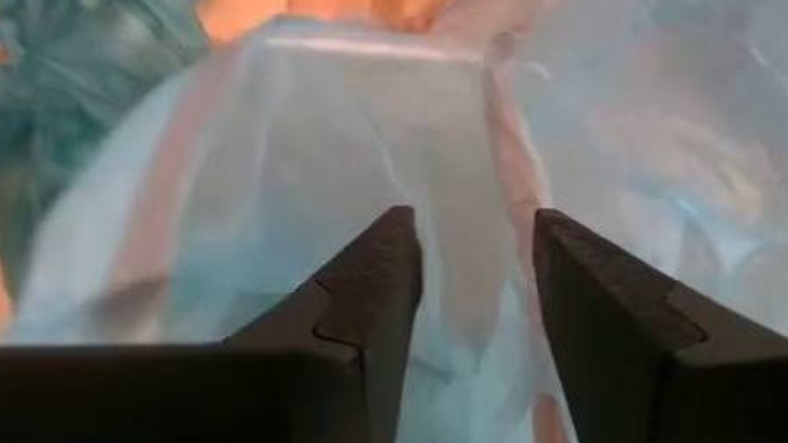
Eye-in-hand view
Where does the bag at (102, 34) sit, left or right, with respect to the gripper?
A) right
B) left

B

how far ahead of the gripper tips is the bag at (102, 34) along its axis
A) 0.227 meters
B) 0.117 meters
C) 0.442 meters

A

